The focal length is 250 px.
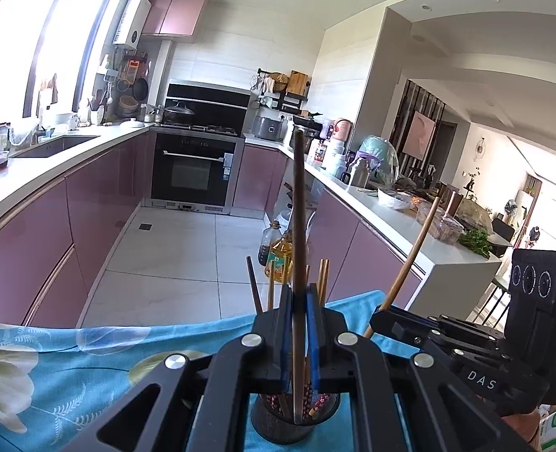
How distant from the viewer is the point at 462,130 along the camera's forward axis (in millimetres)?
3478

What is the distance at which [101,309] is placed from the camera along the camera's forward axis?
1050 millimetres

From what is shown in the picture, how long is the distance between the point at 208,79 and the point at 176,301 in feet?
7.294

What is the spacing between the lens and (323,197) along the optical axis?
53.58 inches

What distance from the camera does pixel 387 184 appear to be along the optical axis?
5.014ft

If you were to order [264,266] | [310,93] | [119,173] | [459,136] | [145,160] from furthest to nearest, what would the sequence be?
[459,136], [310,93], [145,160], [264,266], [119,173]

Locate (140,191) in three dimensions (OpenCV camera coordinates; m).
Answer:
(-1.296, -0.328, 2.061)

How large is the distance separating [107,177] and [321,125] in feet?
5.352

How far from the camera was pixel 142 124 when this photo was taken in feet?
5.733

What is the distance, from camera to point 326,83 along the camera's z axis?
2.122 metres

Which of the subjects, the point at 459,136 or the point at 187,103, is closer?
the point at 187,103

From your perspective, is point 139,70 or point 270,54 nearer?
point 139,70

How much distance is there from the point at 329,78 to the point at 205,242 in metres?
1.894

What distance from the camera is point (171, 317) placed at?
1193 millimetres

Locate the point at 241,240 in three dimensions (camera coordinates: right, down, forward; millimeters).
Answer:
(-311, 126, 2102)

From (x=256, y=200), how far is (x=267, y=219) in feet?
0.732

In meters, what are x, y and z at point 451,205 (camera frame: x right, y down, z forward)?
(0.861, -0.108, 1.011)

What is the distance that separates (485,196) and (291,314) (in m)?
5.507

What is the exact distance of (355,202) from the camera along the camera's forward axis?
101.6cm

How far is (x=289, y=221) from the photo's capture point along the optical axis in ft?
6.125

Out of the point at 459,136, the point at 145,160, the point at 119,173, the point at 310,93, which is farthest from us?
the point at 459,136

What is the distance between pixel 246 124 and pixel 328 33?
1.452 meters

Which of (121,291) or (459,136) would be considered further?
(459,136)
